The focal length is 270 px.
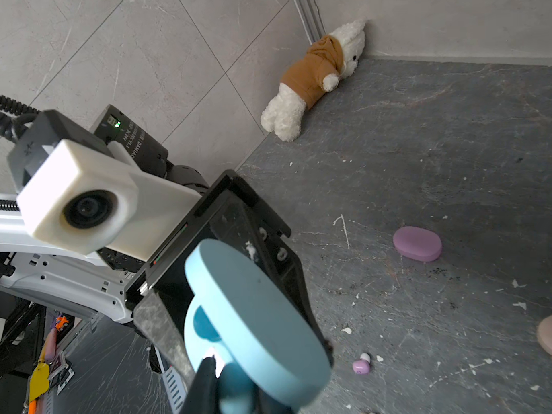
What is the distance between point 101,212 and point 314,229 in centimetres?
46.2

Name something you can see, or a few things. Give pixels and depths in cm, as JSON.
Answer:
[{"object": "light blue earbud", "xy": [234, 391], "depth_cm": 7.5}, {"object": "shut lilac case", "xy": [417, 243], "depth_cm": 41.7}]

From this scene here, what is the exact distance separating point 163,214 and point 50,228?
0.061m

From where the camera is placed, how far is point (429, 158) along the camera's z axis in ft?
1.665

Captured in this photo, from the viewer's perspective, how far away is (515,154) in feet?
1.471

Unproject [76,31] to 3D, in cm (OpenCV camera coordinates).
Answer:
(-40.3, -33.0, 50.5)

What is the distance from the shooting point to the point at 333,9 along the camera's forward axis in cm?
73.6

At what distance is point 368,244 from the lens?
47.4 cm

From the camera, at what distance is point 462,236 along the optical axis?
0.419 meters

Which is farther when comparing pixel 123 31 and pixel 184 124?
pixel 184 124

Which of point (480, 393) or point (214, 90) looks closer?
point (480, 393)

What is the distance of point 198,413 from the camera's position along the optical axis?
0.214 ft

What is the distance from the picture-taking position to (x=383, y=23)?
26.39 inches

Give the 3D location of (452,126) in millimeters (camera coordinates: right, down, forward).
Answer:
(301, -130, 522)

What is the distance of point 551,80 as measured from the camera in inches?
19.15

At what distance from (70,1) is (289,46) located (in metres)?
0.536

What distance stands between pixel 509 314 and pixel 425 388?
0.413ft

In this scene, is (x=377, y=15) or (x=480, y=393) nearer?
(x=480, y=393)
